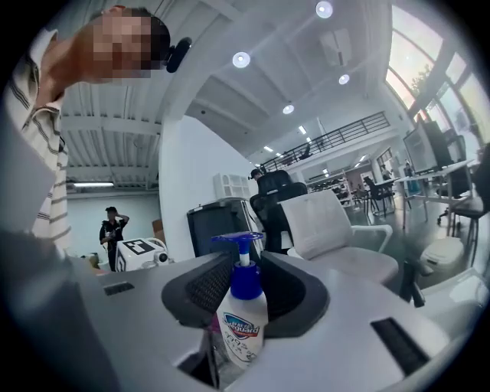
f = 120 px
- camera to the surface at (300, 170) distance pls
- 5.16 m
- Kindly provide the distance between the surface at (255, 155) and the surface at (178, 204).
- 6.42 m
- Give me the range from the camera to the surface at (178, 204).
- 1.16 m
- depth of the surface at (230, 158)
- 3.30 m
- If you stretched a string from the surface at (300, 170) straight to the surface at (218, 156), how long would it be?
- 3.99 m
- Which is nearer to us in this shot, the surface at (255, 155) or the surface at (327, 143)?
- The surface at (327, 143)
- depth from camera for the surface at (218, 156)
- 2.97 m
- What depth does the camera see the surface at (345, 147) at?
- 3.87 m
